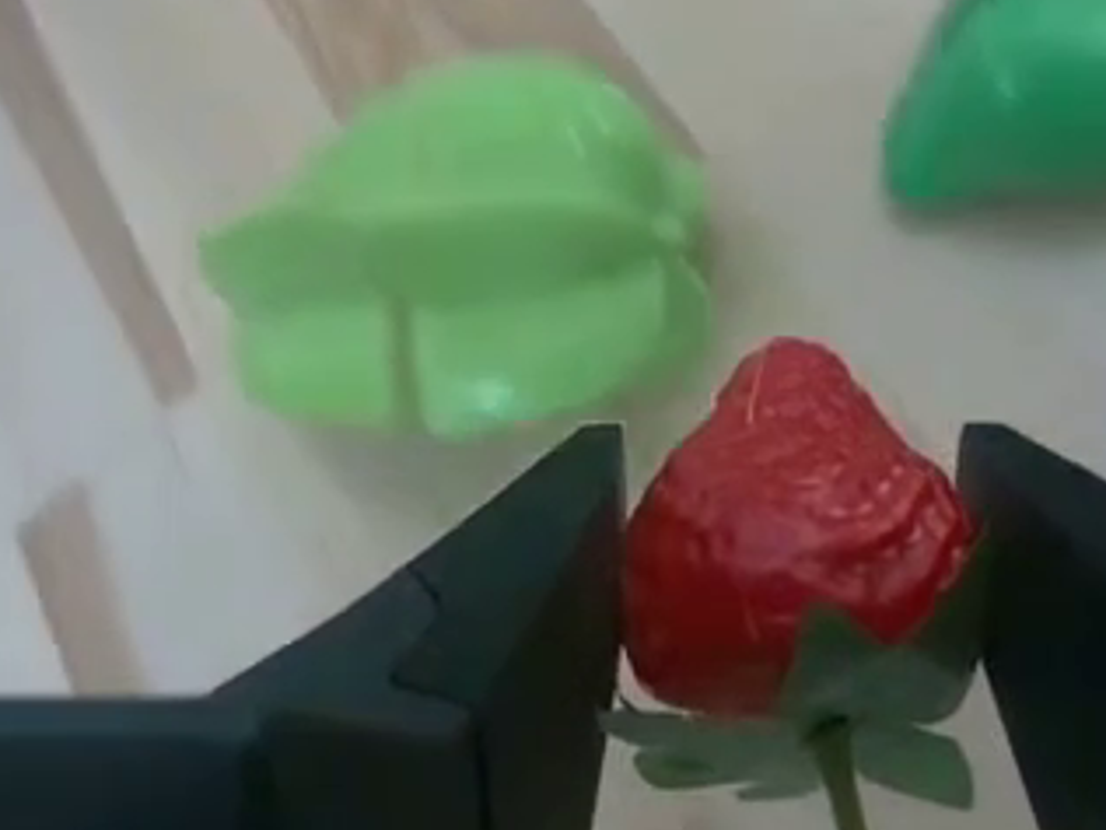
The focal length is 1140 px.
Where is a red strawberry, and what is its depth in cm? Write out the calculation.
Location: (796, 516)
Endpoints: (643, 682), (895, 429)
Apparent size = sqrt((895 - 643)^2 + (682 - 429)^2) = 357 px
Physical size ≈ 2.9 cm
Distance = focal length * physical size / apparent size = 1140 * 2.9 / 357 = 9.3 cm
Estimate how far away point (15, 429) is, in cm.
20.2
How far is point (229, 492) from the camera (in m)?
0.185
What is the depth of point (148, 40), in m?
0.216
